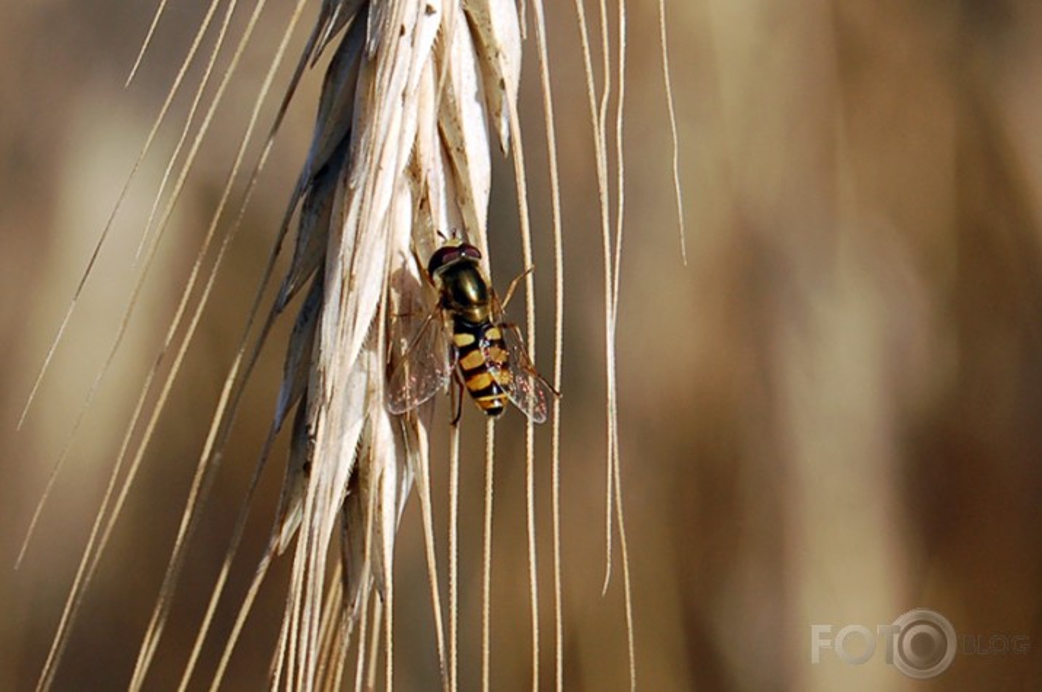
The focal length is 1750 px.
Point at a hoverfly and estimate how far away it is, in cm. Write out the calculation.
Location: (467, 344)
Edges: (435, 252), (493, 415)
Span in the image = sqrt((493 - 435)^2 + (415 - 252)^2) = 173 px
Physical span: about 1.0 cm
Depth = focal length * physical span / span in the image = 1750 * 1.0 / 173 = 10.1 cm
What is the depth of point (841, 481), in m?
0.143
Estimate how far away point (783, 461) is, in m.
0.144
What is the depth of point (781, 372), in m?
0.144
